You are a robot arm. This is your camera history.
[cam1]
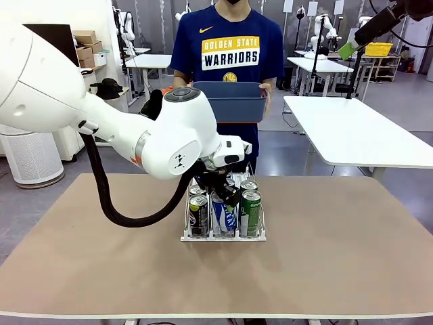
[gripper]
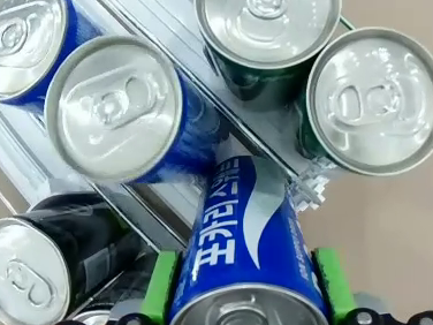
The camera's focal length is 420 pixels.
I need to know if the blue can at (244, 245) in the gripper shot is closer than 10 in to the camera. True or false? true
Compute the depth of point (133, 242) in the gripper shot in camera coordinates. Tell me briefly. Measured from the camera, point (133, 242) in the gripper shot is 9.9 in away.
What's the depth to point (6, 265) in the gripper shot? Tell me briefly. The distance between the lens and point (6, 265) in the gripper shot is 6.5 in.
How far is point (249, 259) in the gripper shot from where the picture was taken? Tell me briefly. From the lens, point (249, 259) in the gripper shot is about 4.5 in away.
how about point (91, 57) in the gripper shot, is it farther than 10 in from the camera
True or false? false
